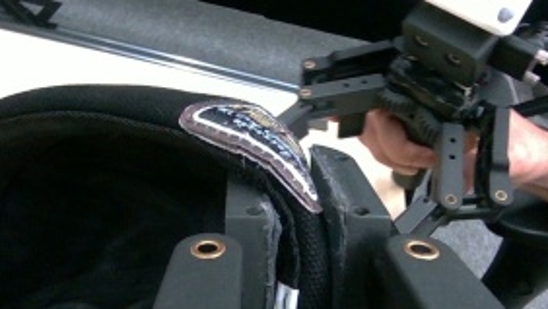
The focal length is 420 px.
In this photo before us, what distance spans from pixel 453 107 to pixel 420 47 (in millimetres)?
36

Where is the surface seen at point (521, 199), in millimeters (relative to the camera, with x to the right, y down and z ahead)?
(224, 41, 394)

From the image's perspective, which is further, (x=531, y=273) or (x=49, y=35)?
(x=49, y=35)

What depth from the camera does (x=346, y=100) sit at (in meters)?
0.24

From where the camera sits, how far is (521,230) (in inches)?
14.41

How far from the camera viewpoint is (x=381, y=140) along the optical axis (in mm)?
266

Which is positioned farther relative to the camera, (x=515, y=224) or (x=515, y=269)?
(x=515, y=269)

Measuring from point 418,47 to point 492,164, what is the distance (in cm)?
7.0

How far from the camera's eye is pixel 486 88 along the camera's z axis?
0.745ft

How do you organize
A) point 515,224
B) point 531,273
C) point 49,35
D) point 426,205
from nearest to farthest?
point 426,205 < point 515,224 < point 531,273 < point 49,35

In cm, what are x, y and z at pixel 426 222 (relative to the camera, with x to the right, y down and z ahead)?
(6.8, 3.1, 19.3)

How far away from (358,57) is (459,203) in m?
0.10

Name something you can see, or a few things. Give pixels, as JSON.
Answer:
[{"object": "stitched label", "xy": [257, 131]}]

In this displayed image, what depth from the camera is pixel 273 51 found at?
4.436ft

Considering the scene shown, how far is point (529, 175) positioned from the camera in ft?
0.96

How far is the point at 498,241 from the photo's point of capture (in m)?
1.30

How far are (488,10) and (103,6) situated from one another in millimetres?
1361

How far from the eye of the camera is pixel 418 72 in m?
0.23
